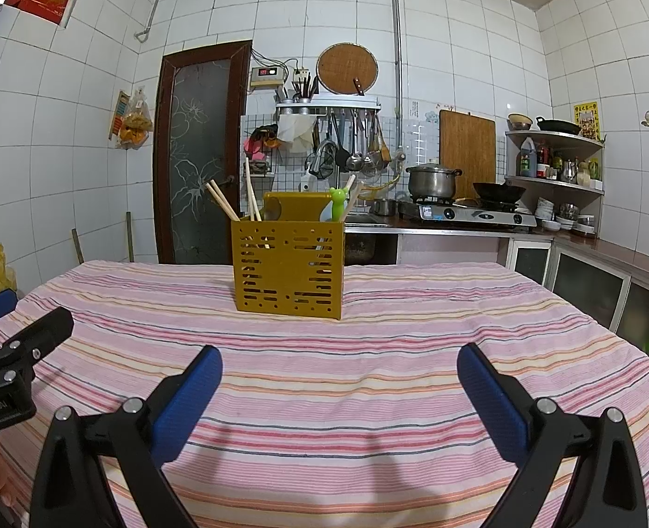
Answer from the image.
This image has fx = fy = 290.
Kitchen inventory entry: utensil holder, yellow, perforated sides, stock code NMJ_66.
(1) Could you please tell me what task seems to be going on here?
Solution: Possibly handling utensils in a holder
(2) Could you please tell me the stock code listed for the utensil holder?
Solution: The stock code listed for the utensil holder is NMJ_66.
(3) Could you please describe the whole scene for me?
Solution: This is a kitchen with white tiled walls, where a yellow utensil holder stands on a table covered with a pink striped cloth. Behind it are a counter with a stove and cookware, hanging utensils, and corner shelves holding dishes and bottles. Black and blue gripper parts show at the edges of the view.
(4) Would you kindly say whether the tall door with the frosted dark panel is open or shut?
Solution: The door appears to be shut.
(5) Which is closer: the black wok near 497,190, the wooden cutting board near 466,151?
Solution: the black wok
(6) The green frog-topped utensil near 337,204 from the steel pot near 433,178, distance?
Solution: 1.09 metres
